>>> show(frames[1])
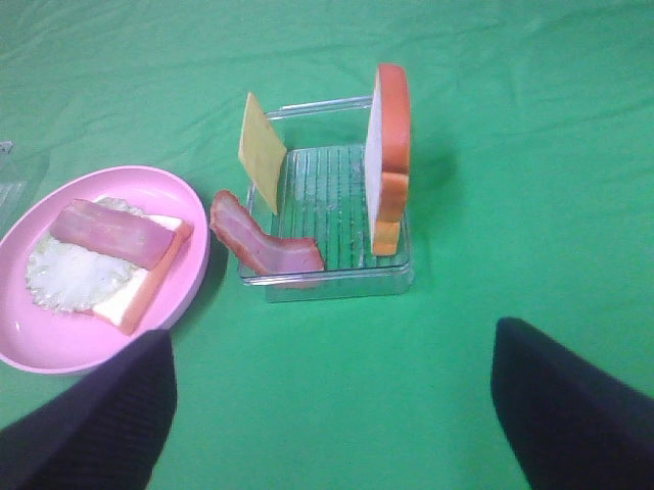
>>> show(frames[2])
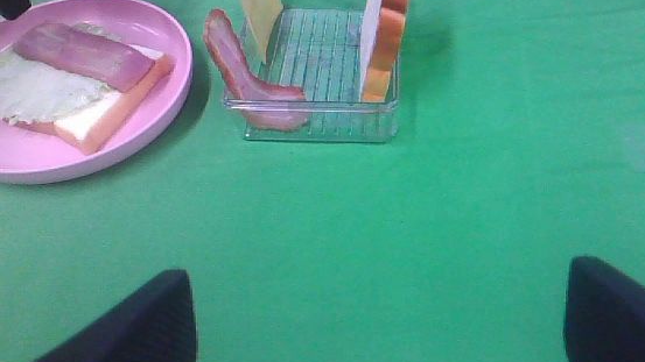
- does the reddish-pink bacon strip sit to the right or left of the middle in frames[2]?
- left
